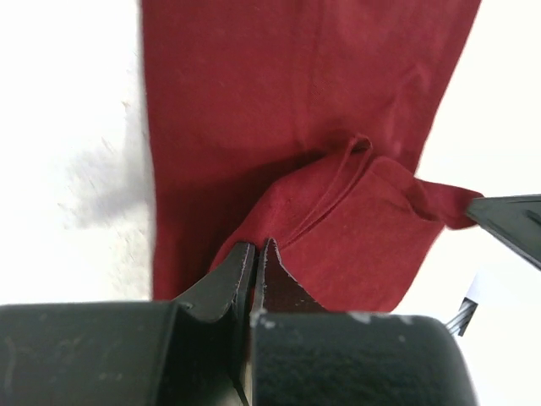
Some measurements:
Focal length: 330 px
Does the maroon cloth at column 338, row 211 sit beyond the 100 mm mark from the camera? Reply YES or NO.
YES
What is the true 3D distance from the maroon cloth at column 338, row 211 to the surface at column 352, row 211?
1.7 cm
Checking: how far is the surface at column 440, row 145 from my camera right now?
33.2 cm
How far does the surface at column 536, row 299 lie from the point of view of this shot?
61.9 cm
